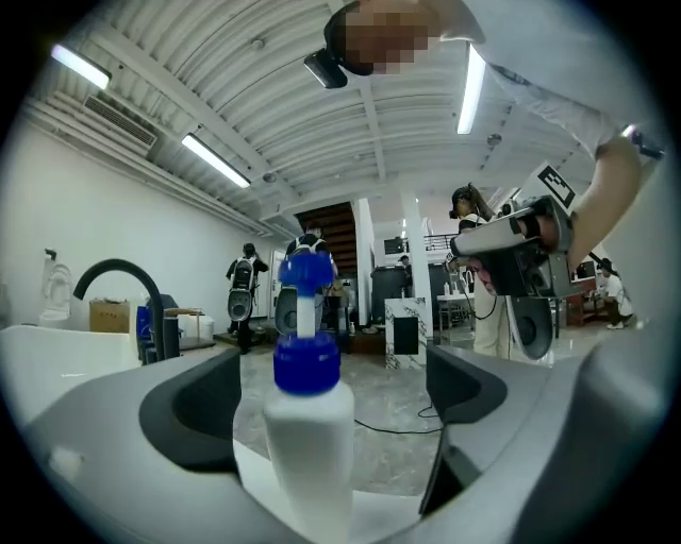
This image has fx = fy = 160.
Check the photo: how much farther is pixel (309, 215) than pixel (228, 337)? 1.03 metres
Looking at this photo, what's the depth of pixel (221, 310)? 2.81 metres
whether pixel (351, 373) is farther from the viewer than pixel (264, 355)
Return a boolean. false
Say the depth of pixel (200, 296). 2.42 metres
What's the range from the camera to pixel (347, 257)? 4.25 metres
